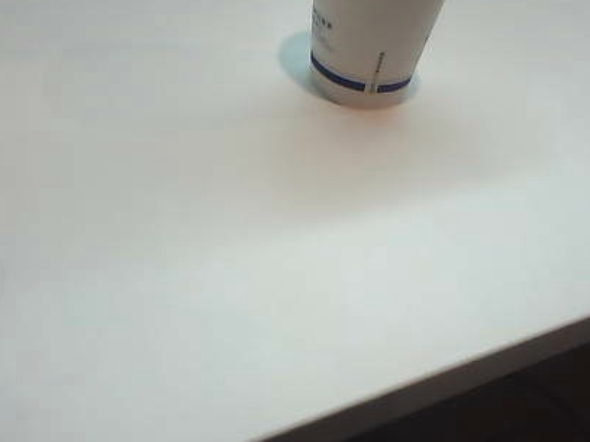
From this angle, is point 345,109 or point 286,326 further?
point 345,109

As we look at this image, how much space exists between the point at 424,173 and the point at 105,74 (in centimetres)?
15.8

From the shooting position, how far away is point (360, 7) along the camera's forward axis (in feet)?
0.976

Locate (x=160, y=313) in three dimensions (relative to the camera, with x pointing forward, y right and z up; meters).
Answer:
(0.226, -0.045, -0.031)

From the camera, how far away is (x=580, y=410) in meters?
1.095

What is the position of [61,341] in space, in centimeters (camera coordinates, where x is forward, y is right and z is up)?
(21.3, -7.3, -3.8)

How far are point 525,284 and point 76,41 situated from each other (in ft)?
0.805

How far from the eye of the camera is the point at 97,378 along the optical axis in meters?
0.205

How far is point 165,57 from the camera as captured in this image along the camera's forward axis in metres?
0.344

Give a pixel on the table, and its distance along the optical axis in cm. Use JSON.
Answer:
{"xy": [96, 335], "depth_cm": 21.6}

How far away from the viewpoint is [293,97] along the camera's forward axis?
33.4 centimetres

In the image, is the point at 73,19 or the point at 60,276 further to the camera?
the point at 73,19

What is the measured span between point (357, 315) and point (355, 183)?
0.076m

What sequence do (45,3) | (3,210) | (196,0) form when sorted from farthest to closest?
(196,0), (45,3), (3,210)

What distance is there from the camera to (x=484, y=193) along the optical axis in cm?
29.9

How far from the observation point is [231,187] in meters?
0.277

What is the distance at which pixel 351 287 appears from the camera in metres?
0.245

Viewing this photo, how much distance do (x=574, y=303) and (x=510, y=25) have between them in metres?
0.249
